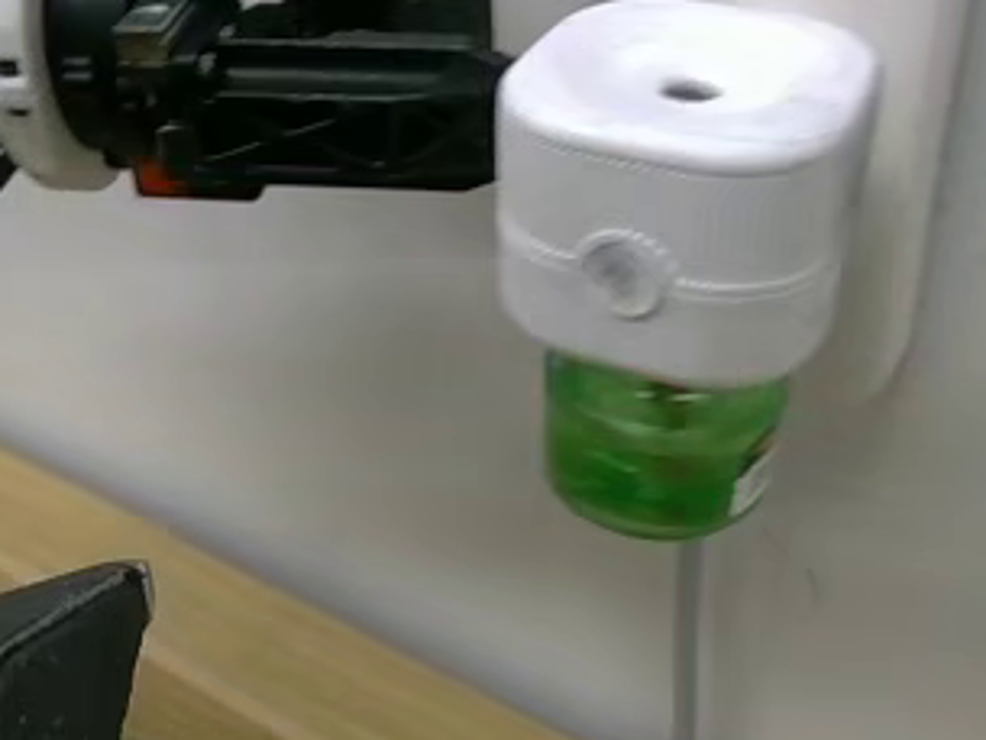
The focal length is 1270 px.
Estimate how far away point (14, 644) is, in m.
0.080
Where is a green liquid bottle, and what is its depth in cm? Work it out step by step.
Position in the image: (661, 463)
Edges: (548, 440), (766, 465)
Span in the image = sqrt((766 - 548)**2 + (465 - 440)**2) = 219 px
Real span ~ 3.9 cm
Distance from the camera = focal length * real span / span in the image = 1270 * 3.9 / 219 = 22.6 cm
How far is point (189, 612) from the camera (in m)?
0.481
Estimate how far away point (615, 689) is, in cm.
41.5
